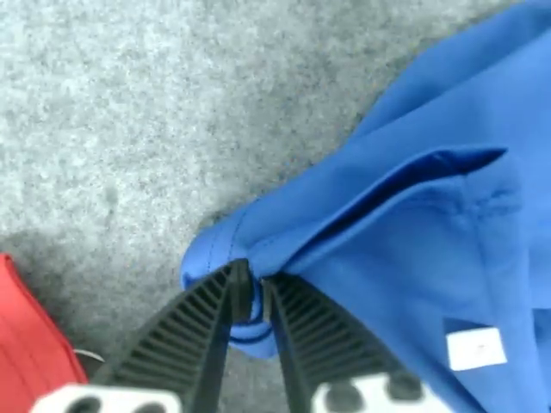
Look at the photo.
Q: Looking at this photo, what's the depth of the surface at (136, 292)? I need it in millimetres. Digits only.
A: 161
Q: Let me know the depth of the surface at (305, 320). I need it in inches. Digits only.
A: 3.9
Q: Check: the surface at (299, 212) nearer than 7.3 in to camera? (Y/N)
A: Y
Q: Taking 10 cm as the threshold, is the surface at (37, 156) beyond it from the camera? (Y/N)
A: Y
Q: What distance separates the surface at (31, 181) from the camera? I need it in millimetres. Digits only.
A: 151
